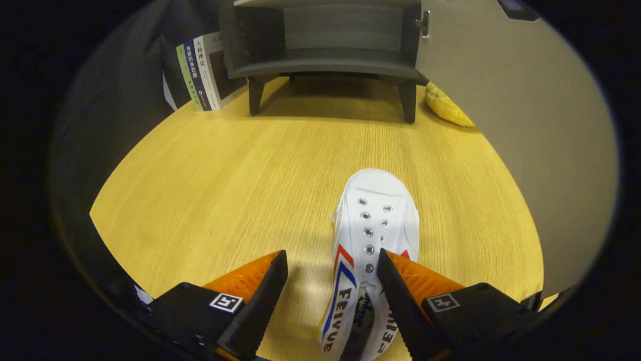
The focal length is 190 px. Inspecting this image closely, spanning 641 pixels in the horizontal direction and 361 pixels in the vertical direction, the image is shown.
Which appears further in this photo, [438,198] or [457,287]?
[438,198]

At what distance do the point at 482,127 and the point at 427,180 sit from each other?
12.6 cm

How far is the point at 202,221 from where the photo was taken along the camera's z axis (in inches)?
8.29

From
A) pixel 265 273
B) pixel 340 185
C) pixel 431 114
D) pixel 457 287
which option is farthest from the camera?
pixel 431 114

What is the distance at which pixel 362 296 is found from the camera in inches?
4.63

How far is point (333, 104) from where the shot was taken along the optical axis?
35.5cm

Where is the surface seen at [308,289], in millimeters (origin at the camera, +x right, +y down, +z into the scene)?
(-14, 117, 156)

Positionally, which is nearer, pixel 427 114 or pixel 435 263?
pixel 435 263

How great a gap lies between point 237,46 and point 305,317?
0.462 meters

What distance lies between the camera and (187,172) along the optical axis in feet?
0.896

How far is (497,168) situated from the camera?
8.74 inches

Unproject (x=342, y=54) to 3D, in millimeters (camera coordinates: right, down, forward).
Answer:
(37, -288, 310)

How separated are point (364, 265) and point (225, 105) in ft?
1.601

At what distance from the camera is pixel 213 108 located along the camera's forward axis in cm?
40.6

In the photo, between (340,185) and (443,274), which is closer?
(443,274)

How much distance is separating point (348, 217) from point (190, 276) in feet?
0.663

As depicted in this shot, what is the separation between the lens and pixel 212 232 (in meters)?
0.201

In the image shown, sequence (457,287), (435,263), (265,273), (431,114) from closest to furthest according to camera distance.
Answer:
(457,287) < (265,273) < (435,263) < (431,114)

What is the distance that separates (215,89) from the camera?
37.3 centimetres

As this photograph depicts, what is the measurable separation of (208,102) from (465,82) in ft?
1.703

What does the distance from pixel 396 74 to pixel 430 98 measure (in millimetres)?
143

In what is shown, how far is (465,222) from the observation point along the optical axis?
0.174 meters

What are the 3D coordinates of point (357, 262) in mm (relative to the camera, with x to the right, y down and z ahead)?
(26, 69, 129)
